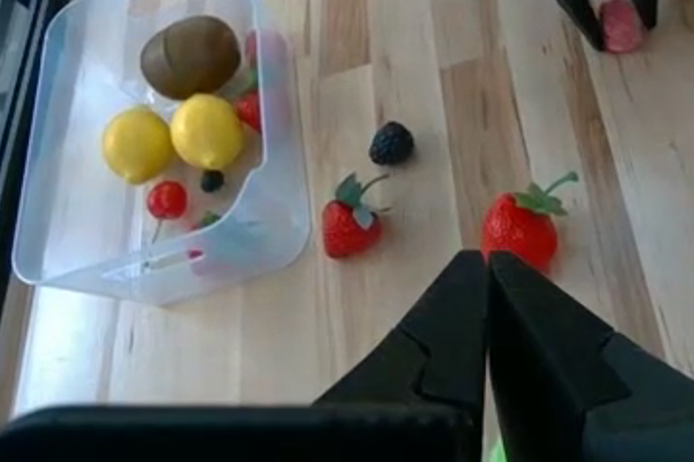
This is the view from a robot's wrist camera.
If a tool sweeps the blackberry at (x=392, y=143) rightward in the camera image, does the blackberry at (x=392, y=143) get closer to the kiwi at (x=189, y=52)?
no
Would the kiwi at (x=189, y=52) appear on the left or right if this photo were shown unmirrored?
left
